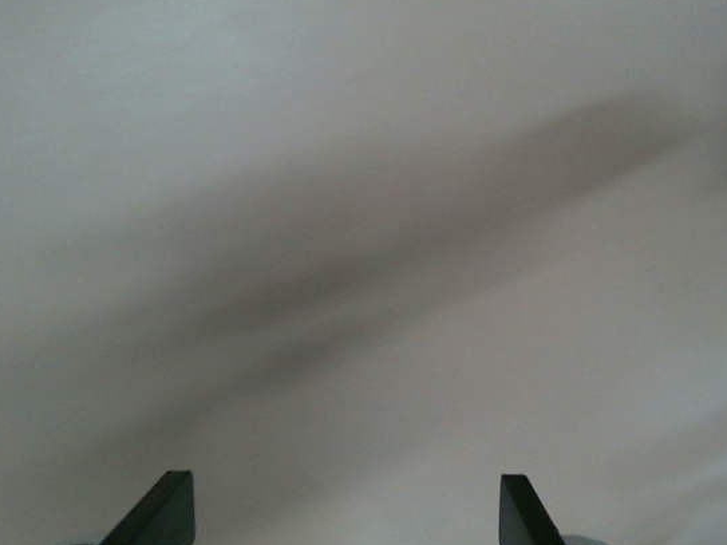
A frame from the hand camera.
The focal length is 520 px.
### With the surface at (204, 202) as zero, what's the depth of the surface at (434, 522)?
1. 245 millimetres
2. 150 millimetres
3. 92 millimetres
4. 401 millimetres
2.

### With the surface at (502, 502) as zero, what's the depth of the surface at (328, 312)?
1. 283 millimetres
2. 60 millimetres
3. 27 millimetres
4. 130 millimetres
1.

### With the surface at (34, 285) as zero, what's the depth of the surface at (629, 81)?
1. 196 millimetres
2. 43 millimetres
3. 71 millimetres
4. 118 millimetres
3.

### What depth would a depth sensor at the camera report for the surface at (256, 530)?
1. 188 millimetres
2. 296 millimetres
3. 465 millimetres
3.

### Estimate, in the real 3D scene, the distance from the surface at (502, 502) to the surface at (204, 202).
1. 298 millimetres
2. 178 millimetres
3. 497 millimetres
1.

